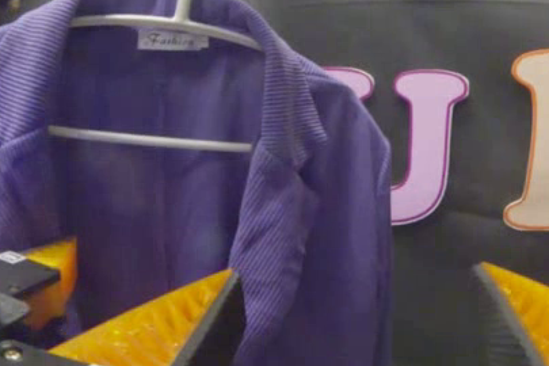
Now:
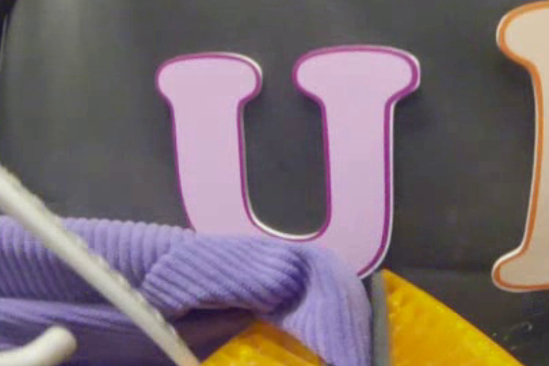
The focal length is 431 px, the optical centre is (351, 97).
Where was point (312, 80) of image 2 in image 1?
[404, 89]
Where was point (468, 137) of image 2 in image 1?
[494, 128]
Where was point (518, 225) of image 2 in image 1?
[520, 186]
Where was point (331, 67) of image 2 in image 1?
[416, 81]
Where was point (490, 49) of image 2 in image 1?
[508, 76]
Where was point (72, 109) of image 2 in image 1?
hidden
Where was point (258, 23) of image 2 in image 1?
[372, 51]
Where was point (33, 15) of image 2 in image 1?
hidden
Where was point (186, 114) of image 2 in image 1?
hidden
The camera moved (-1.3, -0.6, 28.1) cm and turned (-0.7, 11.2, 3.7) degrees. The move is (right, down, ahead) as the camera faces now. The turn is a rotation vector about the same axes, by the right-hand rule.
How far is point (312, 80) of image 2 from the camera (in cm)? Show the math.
Same point in image 1: (404, 89)
Lens distortion: small
Corrected for the turn = (404, 89) rotated by (0.7, -11.2, -3.7) degrees = (319, 83)
Disparity in x = 319 - 312 = 7 px, too small to triangulate
Estimated depth ≈ 42.3 cm
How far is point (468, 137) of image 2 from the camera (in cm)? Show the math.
Same point in image 1: (494, 128)
Lens distortion: too large to triangulate
Estimated depth ≈ 38.1 cm
